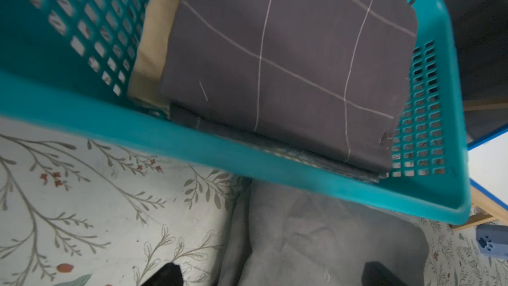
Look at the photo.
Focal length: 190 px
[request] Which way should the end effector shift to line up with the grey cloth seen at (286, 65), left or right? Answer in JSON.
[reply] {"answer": "right"}
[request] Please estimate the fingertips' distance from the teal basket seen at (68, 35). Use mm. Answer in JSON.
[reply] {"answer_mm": 152}
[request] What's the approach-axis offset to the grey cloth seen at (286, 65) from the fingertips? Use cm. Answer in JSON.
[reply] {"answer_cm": 11.9}
